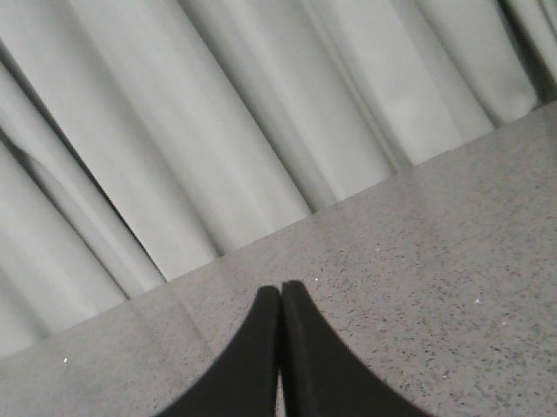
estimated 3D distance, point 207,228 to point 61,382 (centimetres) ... 28.1
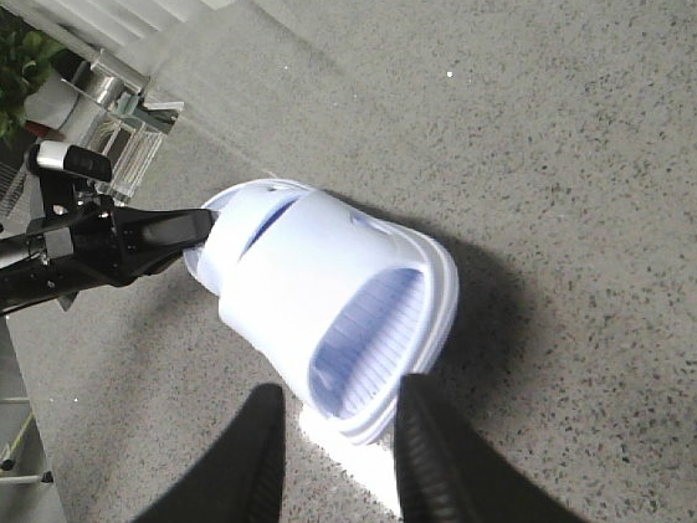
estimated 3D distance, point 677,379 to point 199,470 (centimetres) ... 21.0
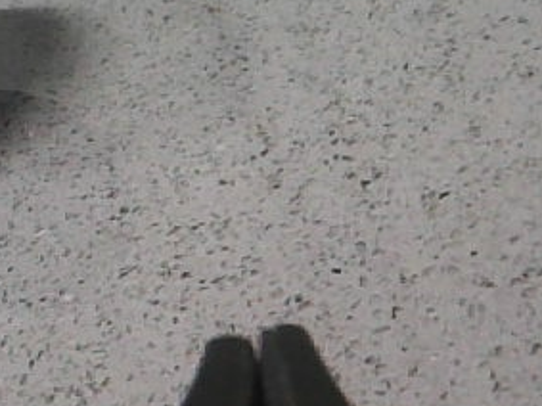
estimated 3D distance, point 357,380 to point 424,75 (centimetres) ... 10.5
